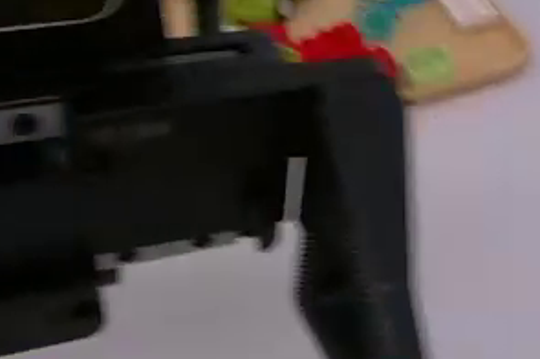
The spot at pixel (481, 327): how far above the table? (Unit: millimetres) 0 millimetres
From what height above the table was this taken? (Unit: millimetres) 324 millimetres
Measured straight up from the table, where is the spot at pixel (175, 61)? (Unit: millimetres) 246 millimetres
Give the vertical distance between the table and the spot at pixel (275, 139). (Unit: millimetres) 228 millimetres
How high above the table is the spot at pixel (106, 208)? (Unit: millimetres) 224 millimetres
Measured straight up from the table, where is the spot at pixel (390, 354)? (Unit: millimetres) 215 millimetres
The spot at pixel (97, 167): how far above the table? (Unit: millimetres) 236 millimetres
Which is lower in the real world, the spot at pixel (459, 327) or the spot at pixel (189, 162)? The spot at pixel (459, 327)
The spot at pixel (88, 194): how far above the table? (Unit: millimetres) 230 millimetres
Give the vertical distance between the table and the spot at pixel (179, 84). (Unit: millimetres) 245 millimetres
